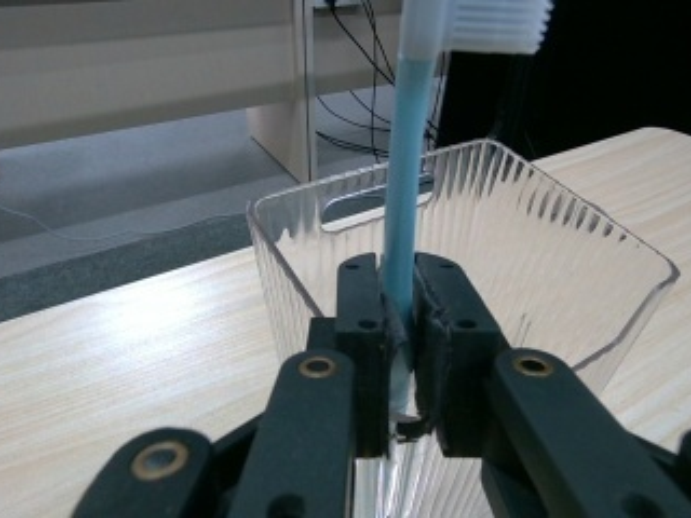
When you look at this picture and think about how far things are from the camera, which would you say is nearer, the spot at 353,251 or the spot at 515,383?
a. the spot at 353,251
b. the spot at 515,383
b
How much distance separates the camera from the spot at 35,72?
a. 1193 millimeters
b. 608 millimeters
a
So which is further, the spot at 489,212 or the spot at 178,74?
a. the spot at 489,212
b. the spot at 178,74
b
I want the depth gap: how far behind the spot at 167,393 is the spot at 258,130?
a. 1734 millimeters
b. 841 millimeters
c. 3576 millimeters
a
